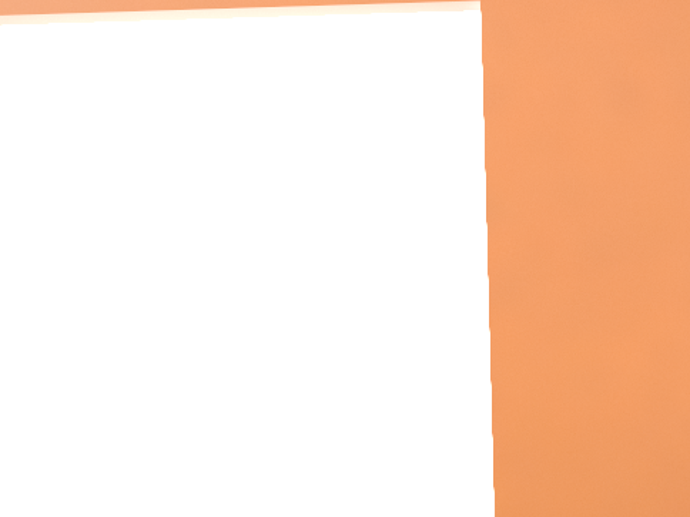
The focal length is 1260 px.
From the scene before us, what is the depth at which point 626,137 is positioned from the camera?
10.6ft

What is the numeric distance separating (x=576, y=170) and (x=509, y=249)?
272 mm

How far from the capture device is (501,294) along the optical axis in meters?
3.25

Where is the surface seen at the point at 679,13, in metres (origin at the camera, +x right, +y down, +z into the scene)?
(0.88, -0.64, 3.25)

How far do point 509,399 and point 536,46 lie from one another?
927 millimetres

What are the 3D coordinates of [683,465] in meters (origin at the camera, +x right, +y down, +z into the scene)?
(0.86, 0.53, 3.17)

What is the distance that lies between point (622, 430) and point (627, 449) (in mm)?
49

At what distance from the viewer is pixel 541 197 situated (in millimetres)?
3259

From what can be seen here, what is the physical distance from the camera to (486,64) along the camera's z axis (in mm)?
3301

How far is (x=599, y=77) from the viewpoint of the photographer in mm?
3264

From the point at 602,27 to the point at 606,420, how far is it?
3.37 feet

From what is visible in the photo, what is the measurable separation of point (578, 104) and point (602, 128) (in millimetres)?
90

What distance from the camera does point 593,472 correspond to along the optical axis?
319cm

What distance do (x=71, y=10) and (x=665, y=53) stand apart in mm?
1574

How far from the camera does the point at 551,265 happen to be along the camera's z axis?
324cm

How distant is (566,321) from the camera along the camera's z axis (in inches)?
127

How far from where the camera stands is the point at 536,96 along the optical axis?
3.28m

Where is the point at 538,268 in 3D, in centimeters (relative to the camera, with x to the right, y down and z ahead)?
(50, 3, 325)
